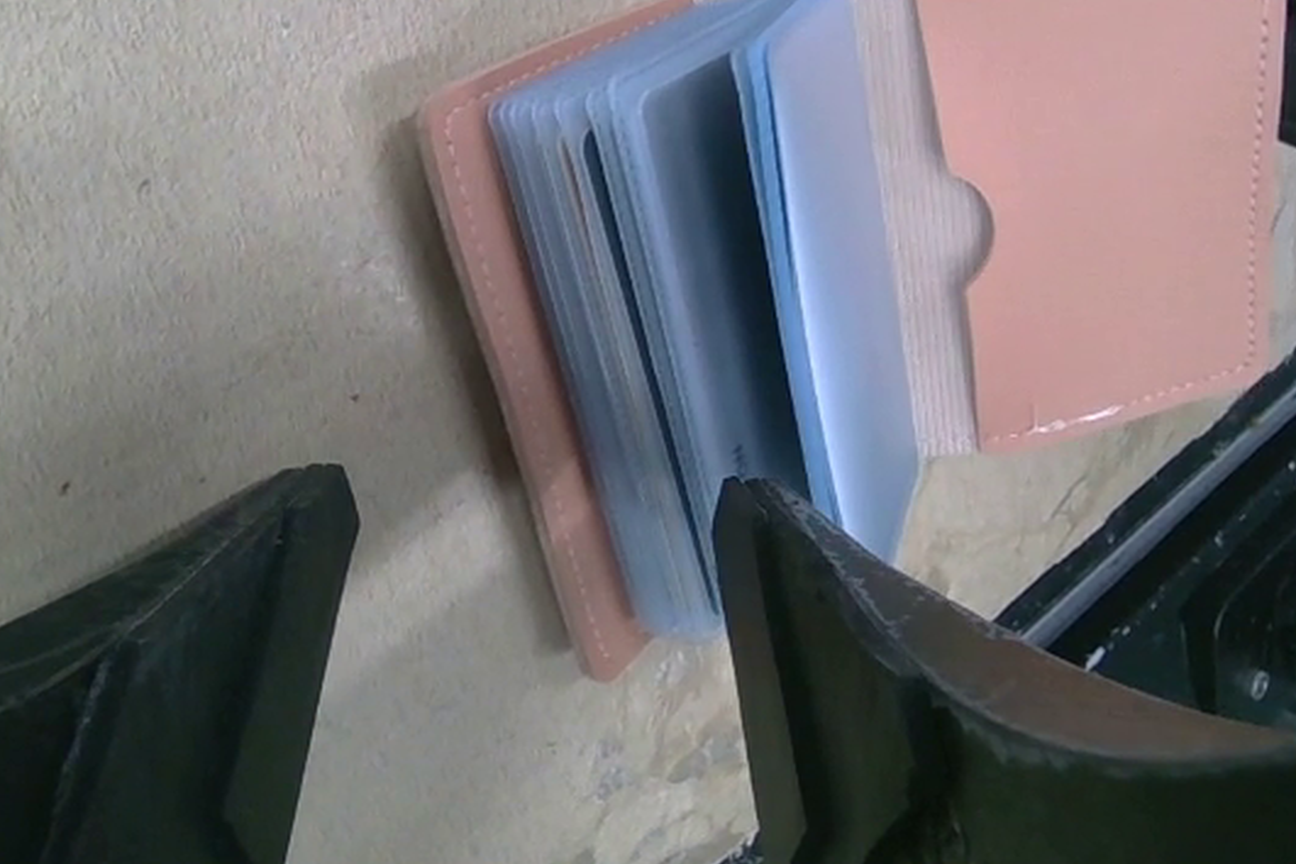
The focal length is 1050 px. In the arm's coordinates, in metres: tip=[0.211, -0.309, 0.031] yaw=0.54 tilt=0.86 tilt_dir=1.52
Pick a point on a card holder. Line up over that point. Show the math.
Card holder: pixel (1062, 15)
Going straight down, the gripper lands at: (459, 458)
Offset right in the image ≈ 0.089 m
Offset up in the image ≈ 0.071 m
Image right, in the arm's axes = (cos(yaw), sin(yaw)) = (cos(0.54), sin(0.54)) = (0.858, 0.514)
Image up, in the arm's axes = (-sin(yaw), cos(yaw)) = (-0.514, 0.858)
Move = offset right × image right + offset up × image up = 0.089 × (0.858, 0.514) + 0.071 × (-0.514, 0.858) = (0.040, 0.107) m
Goal = tip + move = (0.211, -0.309) + (0.040, 0.107) = (0.251, -0.202) m
Length of the move = √(0.040² + 0.107²) = 0.114 m
Lined up already (within 0.02 m)? 0.114 ≥ 0.02, so no
